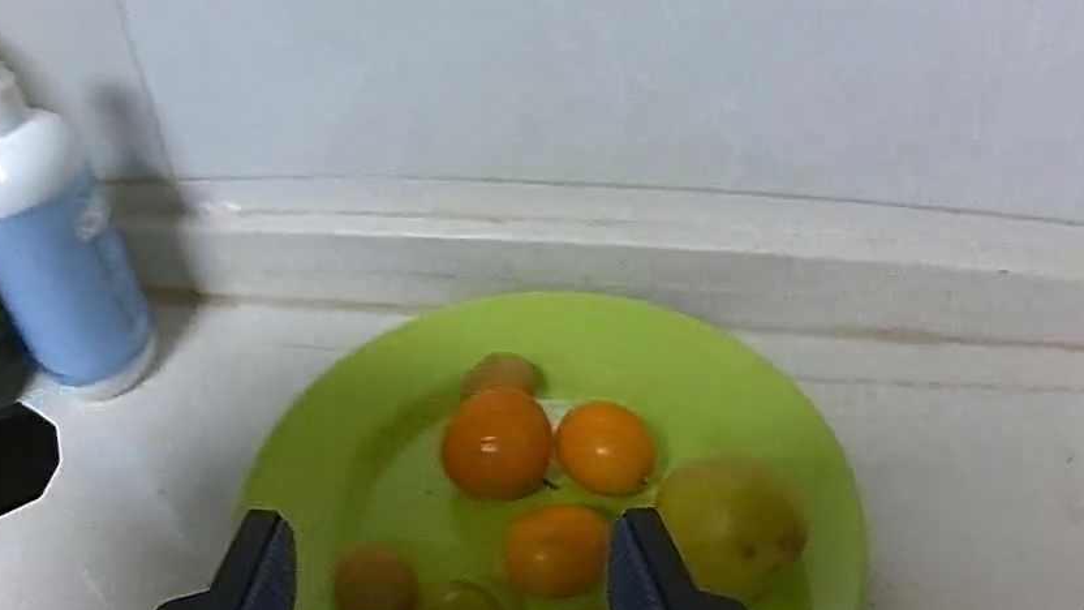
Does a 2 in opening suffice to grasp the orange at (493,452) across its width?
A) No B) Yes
B)
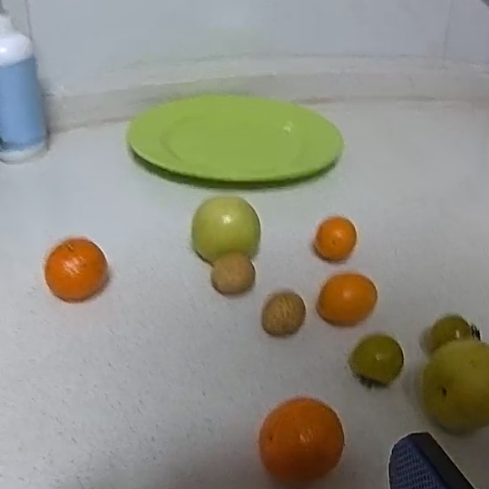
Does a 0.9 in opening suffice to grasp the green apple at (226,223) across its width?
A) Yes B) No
B)
